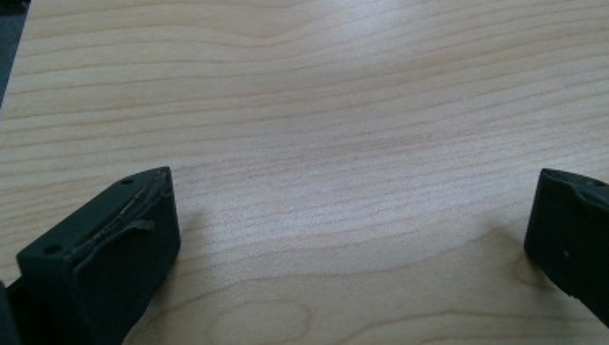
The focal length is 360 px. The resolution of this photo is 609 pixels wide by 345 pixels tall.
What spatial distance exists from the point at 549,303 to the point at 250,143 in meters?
0.093

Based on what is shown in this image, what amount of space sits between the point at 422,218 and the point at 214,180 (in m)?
0.061

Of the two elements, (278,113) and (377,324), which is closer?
(377,324)

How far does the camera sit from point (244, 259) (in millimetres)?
96

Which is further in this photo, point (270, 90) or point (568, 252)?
point (270, 90)

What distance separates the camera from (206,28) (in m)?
0.131

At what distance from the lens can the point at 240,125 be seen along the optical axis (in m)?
0.114

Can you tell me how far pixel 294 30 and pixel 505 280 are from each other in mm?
105

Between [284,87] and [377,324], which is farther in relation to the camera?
[284,87]

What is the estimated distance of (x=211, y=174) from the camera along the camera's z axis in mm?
107

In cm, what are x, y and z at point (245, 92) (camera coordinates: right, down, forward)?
(-1.9, -2.7, 11.9)

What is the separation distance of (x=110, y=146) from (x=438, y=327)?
109 millimetres

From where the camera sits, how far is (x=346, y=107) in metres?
0.115

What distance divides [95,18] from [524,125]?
15.7 centimetres

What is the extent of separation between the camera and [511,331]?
0.086 meters

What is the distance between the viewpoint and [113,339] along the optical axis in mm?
66

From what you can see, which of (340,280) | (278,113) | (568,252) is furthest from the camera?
(278,113)

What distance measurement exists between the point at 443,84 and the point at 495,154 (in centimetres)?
2.9

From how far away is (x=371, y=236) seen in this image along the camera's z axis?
0.320ft

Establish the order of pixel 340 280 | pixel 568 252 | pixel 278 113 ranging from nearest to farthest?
pixel 568 252 → pixel 340 280 → pixel 278 113

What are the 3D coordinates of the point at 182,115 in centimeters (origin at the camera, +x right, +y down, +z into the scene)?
(-4.0, -1.9, 11.6)

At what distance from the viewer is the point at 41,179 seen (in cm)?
10.9

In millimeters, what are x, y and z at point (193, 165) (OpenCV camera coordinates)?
(-34, -2, 109)
